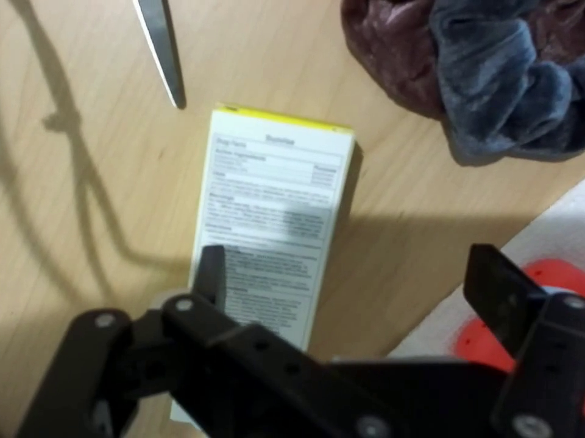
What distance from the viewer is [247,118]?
165 millimetres

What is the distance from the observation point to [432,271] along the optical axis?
0.211 metres

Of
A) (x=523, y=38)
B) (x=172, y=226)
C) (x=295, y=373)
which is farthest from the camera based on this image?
(x=172, y=226)

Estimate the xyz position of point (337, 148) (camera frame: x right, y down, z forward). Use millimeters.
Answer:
(17, -27, 171)

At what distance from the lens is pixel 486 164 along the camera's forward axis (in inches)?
7.84

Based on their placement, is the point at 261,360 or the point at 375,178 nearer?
the point at 261,360

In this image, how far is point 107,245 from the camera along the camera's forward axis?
0.198 m

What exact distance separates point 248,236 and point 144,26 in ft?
0.304

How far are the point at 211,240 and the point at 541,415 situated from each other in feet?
0.433

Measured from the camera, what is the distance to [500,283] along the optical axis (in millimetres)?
144

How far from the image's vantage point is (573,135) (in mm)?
180

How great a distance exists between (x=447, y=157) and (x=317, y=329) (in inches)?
3.88

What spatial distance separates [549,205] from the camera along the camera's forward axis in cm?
20.6

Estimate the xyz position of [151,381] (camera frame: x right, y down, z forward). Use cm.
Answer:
(-3.6, 4.2, 11.2)

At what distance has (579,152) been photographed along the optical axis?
0.184 metres

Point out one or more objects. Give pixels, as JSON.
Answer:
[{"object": "box", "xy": [275, 195]}]

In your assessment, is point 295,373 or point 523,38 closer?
point 295,373

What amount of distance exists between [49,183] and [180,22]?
0.291 feet
